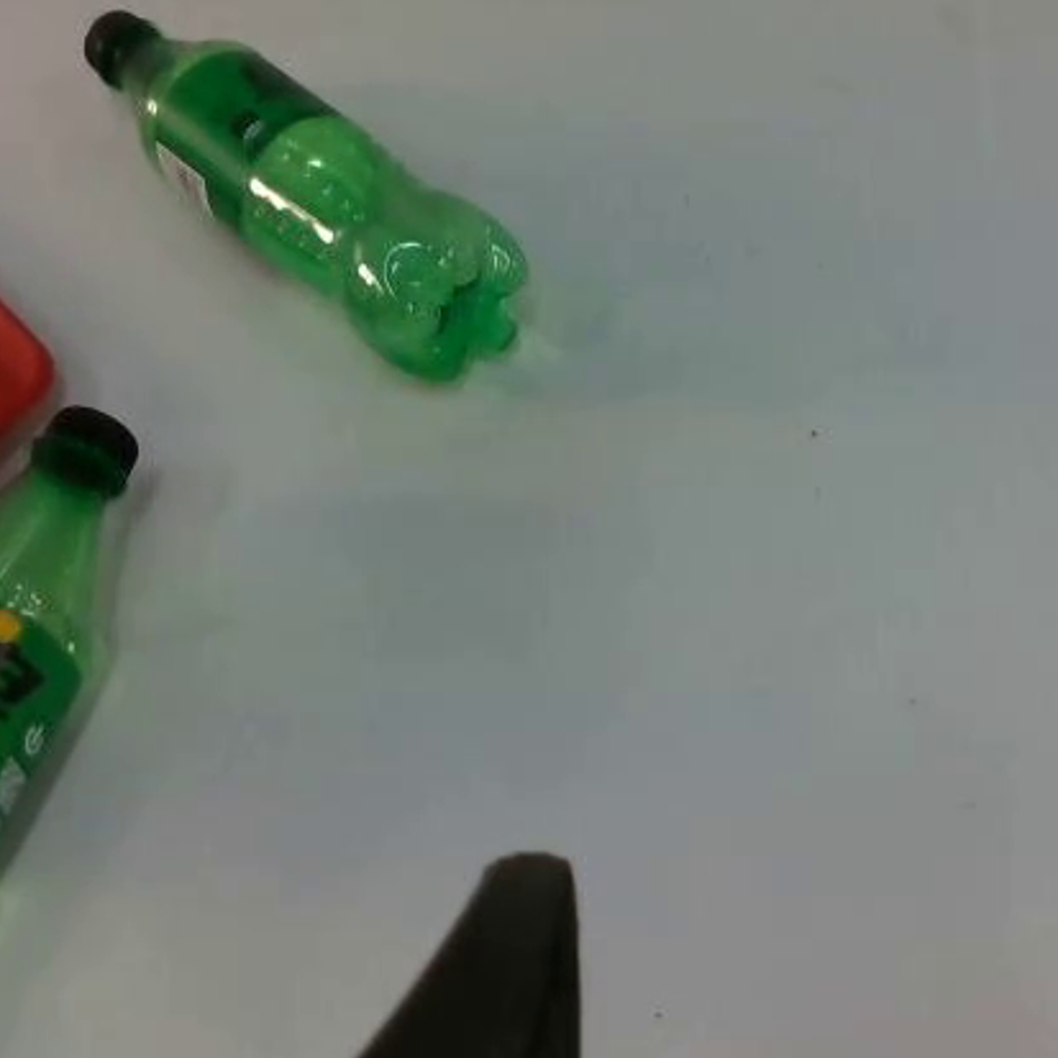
<question>In terms of the image's left and right, which way does the black cap located at (116, 32) go to reach the green bottle located at (423, 270)?</question>
<answer>Right</answer>
<question>Is the green bottle located at (423, 270) more than 80 millimeters wide from edge to edge?</question>
<answer>No</answer>
<question>Against the black cap located at (116, 32), is the green bottle located at (423, 270) down or up in the picture?</question>
<answer>Down</answer>
